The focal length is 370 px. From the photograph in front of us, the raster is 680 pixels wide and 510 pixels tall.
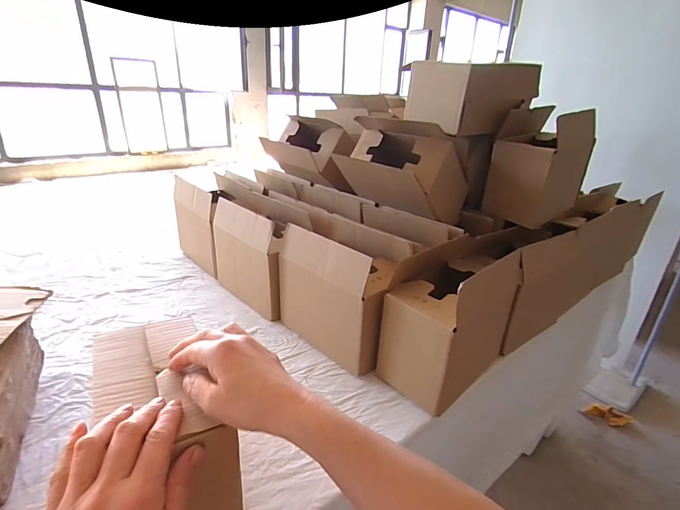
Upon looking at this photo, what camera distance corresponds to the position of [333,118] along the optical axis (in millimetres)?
1065

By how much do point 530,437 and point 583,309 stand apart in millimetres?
469

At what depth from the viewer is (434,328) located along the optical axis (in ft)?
1.757

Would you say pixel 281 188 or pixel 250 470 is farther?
pixel 281 188

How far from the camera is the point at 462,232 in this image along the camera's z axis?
0.748m

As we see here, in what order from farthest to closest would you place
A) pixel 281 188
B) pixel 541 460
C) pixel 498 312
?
pixel 541 460 → pixel 281 188 → pixel 498 312

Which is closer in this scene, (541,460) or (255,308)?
(255,308)

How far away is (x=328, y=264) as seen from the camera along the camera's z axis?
640 mm

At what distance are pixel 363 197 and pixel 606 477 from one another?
49.67 inches

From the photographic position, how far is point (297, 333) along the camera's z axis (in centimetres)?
76.2

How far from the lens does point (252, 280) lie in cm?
79.8

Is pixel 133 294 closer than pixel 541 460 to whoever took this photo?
Yes

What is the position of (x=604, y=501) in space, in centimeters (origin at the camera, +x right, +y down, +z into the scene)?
(82.8, 77.0, 116.4)

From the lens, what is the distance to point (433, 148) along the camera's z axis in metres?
0.736

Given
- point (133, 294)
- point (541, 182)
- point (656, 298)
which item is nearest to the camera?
point (541, 182)

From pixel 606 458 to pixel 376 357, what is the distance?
1219 mm

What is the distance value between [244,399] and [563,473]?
1404mm

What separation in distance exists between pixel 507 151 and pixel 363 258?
45.9cm

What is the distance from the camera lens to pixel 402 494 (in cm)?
27.4

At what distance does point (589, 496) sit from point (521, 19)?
6.861 ft

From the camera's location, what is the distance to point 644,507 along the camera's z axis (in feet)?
3.772

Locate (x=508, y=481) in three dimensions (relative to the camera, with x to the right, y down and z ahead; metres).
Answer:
(0.529, 0.712, 1.169)

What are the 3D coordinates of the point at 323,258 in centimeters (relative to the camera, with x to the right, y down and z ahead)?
(-2.9, 0.6, 65.0)
